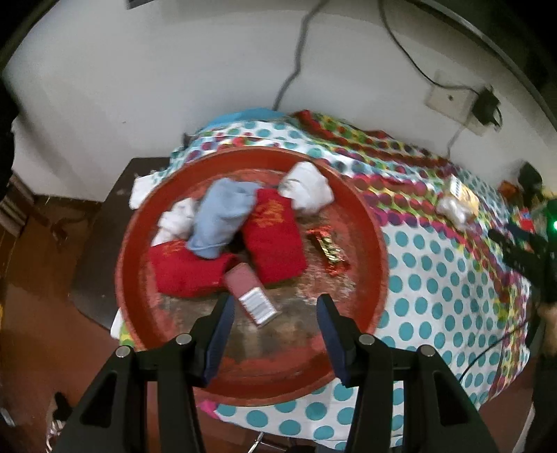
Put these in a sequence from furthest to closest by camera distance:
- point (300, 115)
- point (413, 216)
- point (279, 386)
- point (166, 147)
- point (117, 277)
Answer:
point (166, 147) > point (300, 115) > point (413, 216) > point (117, 277) > point (279, 386)

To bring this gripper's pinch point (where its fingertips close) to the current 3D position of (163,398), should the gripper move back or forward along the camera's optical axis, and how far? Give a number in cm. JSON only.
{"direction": "back", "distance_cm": 8.6}

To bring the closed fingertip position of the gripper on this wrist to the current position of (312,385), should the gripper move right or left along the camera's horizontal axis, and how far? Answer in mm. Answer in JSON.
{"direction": "right", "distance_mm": 35}

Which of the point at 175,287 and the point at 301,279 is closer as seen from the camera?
the point at 175,287

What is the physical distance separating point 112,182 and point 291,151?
2.887 ft

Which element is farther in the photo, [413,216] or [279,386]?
[413,216]

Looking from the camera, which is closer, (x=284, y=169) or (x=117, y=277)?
(x=117, y=277)

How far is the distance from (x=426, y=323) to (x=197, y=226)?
1.015ft

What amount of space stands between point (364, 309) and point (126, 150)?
2.555 ft

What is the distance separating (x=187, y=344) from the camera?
0.072 meters

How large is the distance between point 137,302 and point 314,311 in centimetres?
21.5

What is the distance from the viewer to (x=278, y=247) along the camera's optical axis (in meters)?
0.213

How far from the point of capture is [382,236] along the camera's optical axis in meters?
0.232

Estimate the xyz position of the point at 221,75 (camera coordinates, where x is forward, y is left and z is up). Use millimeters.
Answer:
(318, 104, 324)

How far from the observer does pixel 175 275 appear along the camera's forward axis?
0.660 feet

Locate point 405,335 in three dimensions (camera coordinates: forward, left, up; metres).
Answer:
(0.214, -0.166, -0.120)

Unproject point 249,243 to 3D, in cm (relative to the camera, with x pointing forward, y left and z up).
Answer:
(22.4, 2.7, -0.3)

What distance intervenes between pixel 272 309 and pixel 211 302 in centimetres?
7.8

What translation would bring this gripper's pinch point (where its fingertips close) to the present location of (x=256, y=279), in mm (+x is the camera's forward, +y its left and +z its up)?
(79, 18, -5)

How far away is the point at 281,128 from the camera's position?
334 millimetres

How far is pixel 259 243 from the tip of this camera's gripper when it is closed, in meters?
0.093

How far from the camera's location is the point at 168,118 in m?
0.428

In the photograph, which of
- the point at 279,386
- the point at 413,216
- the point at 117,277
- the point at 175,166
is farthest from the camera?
the point at 175,166

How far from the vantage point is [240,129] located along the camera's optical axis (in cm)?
33.5

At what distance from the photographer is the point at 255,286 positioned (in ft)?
0.681

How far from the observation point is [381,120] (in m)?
0.344

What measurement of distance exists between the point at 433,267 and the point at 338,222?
16.8cm
